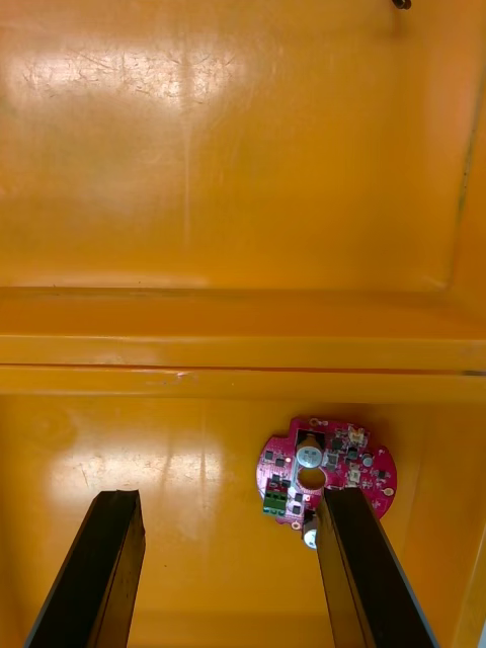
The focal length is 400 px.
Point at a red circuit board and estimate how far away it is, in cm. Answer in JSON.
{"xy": [346, 456], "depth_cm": 25.3}
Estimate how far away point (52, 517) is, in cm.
28.7
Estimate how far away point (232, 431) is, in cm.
26.4
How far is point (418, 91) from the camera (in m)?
0.203
